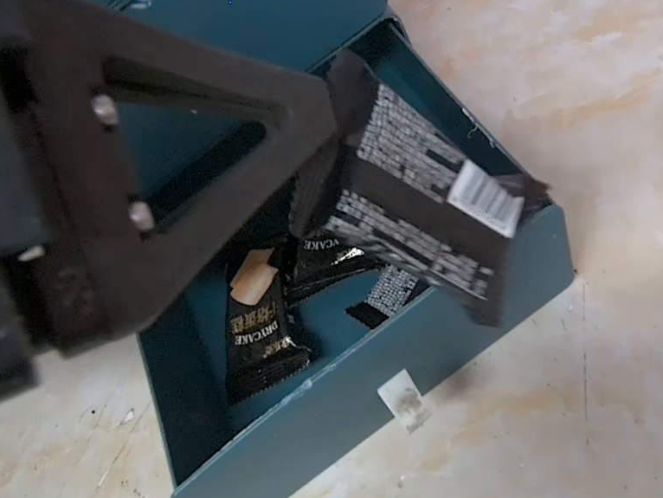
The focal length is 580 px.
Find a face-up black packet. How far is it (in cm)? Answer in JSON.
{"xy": [270, 350], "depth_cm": 29.5}
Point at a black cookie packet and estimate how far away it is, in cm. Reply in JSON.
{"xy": [328, 260], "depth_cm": 30.5}
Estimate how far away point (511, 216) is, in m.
0.201
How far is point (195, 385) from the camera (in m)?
0.294
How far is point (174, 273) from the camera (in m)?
0.126
